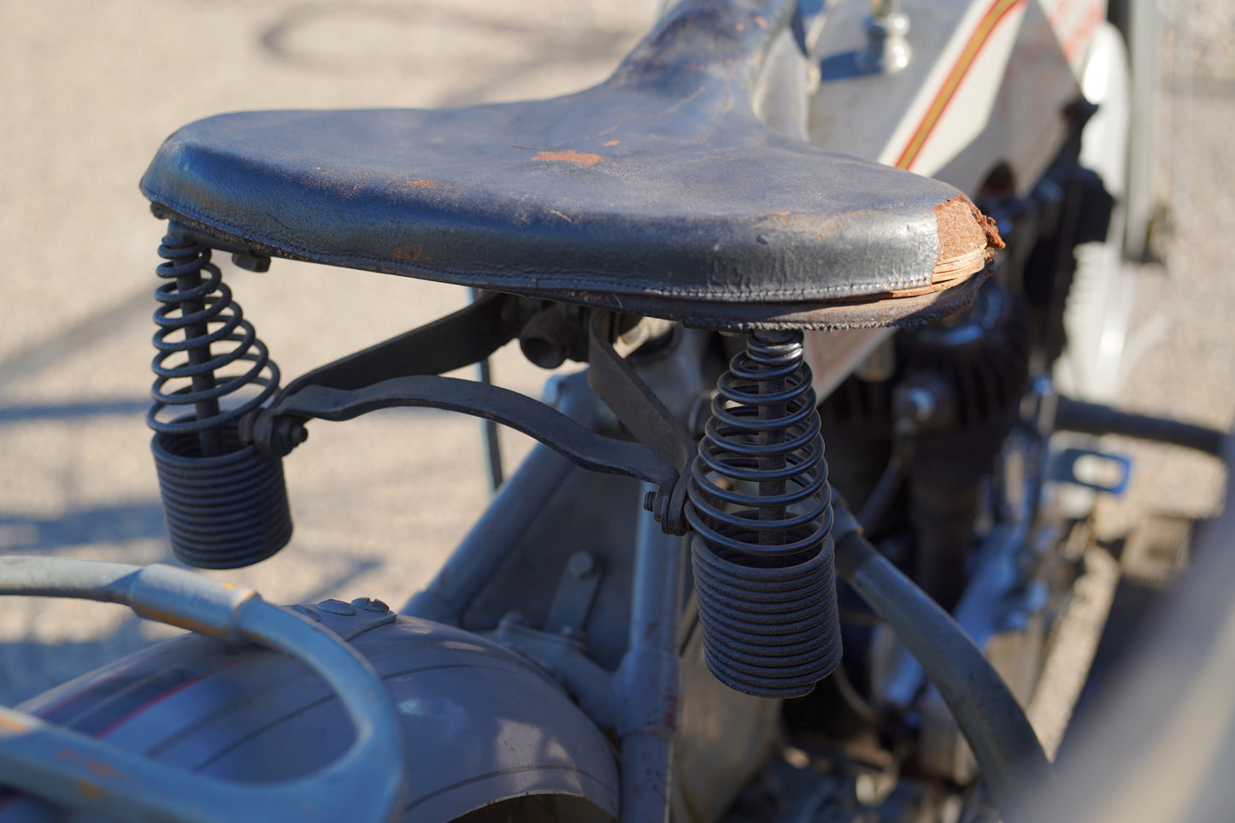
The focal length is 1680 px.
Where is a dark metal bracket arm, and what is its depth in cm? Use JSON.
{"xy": [468, 404], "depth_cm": 82.2}
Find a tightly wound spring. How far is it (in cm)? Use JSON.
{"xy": [765, 526], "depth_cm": 74.0}
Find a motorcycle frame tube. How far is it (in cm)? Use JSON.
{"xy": [951, 671], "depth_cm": 85.8}
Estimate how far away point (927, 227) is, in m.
0.713
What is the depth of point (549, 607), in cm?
97.4
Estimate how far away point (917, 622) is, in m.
0.869
